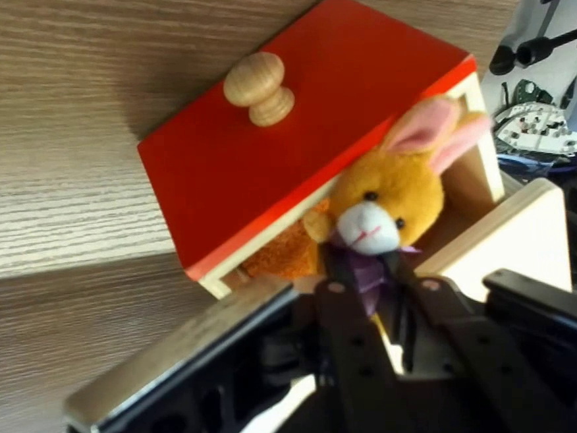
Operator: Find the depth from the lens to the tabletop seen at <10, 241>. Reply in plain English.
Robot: Looks like 0.232 metres.
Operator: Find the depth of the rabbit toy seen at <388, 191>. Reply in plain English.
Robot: Looks like 0.153 metres.
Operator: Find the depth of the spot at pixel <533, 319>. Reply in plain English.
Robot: Looks like 0.120 metres.
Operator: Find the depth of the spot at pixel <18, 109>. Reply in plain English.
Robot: Looks like 0.197 metres.
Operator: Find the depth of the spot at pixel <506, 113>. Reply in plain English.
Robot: Looks like 1.496 metres.
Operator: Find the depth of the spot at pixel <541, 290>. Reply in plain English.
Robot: Looks like 0.125 metres.
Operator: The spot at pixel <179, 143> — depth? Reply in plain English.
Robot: Somewhere near 0.209 metres.
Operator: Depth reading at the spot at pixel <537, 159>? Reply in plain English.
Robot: 1.608 metres from the camera.
